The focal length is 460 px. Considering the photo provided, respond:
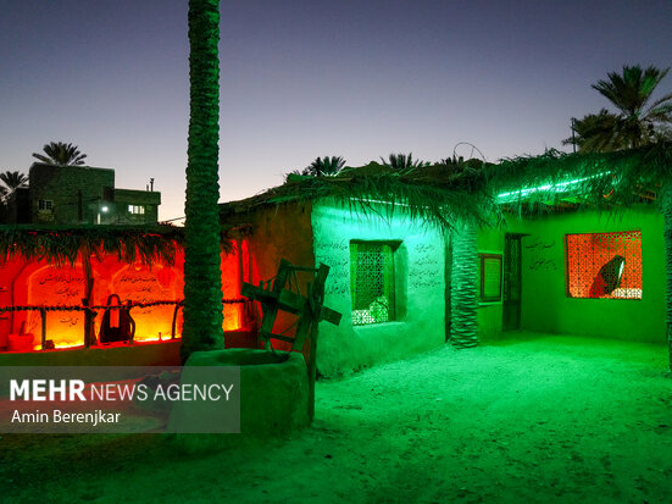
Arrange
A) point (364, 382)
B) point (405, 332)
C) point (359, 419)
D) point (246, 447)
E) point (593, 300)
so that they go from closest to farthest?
point (246, 447)
point (359, 419)
point (364, 382)
point (405, 332)
point (593, 300)

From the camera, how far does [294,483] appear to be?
3.69 meters

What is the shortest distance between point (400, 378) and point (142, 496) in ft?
15.6

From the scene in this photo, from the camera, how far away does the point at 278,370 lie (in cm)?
443

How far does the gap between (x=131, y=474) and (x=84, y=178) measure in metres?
28.0

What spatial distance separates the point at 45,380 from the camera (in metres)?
7.76

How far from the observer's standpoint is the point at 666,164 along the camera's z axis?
599cm

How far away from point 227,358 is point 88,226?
216 inches

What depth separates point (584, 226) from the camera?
430 inches

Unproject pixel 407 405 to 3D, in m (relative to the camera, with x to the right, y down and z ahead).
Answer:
(0.94, 2.01, 6.04)

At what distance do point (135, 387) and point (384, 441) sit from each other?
4.16 metres

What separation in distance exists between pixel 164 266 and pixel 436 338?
20.8ft

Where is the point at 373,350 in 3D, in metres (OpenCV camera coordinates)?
(0.70, 1.83, 8.56)

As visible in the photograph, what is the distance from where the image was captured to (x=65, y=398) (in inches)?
279

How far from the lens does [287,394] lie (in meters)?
4.50

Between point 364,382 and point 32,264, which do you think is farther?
point 32,264

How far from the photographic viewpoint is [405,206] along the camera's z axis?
29.1ft

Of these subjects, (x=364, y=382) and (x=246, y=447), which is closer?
(x=246, y=447)

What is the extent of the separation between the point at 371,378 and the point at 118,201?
2742 centimetres

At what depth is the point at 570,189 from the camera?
773 centimetres

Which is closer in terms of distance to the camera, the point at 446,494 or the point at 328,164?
the point at 446,494

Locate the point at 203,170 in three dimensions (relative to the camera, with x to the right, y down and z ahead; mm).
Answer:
(-1769, -1089, 6231)

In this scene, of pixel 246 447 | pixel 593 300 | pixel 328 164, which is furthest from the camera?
pixel 328 164
